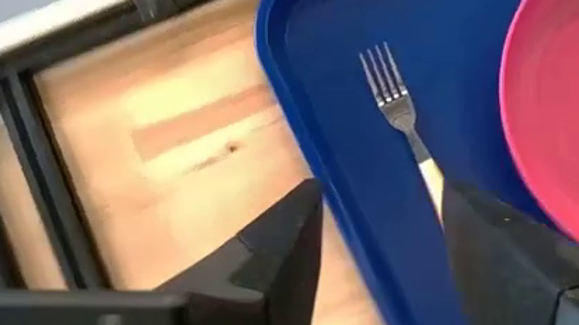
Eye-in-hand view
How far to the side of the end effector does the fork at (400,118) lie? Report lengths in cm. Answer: 2.9 right
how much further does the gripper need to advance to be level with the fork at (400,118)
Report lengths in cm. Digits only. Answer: 22.5
